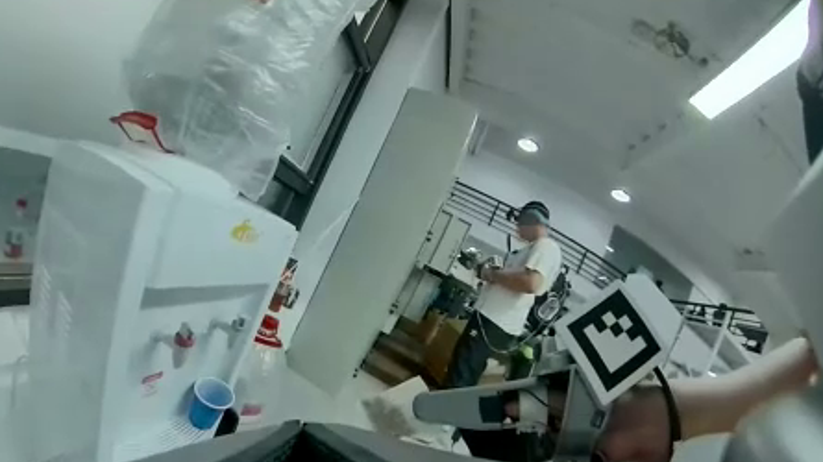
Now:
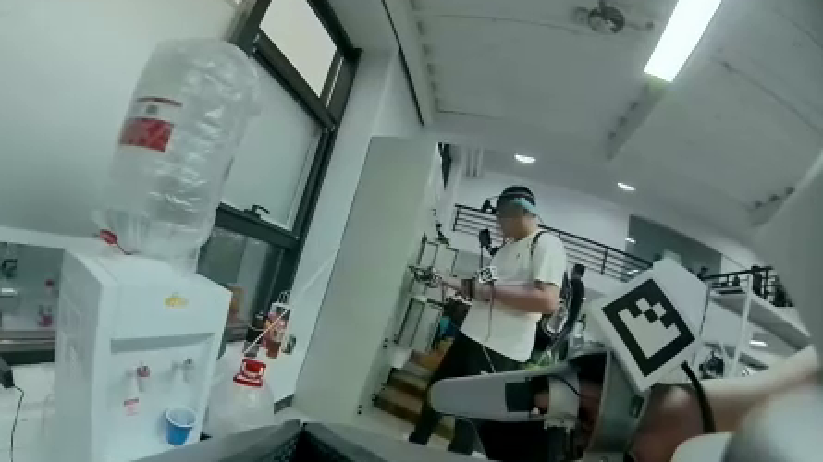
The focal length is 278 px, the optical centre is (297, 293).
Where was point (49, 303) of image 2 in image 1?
[19, 229]
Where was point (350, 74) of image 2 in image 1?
[393, 18]
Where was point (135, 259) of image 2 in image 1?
[182, 162]
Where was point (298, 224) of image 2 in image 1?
[315, 167]
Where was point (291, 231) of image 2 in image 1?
[306, 174]
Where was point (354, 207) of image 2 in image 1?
[379, 160]
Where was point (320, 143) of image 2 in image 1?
[352, 82]
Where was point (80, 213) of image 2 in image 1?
[72, 112]
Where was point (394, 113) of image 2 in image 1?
[431, 69]
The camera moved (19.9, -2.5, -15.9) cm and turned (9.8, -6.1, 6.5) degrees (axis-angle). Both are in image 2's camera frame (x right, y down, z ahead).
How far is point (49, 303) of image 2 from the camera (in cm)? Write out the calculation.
Same point in image 1: (19, 229)
Lens distortion: too large to triangulate
Depth by eye ≈ 92.0 cm
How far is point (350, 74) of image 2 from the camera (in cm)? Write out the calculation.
Same point in image 1: (393, 18)
Lens distortion: too large to triangulate
Depth by eye ≈ 172.6 cm
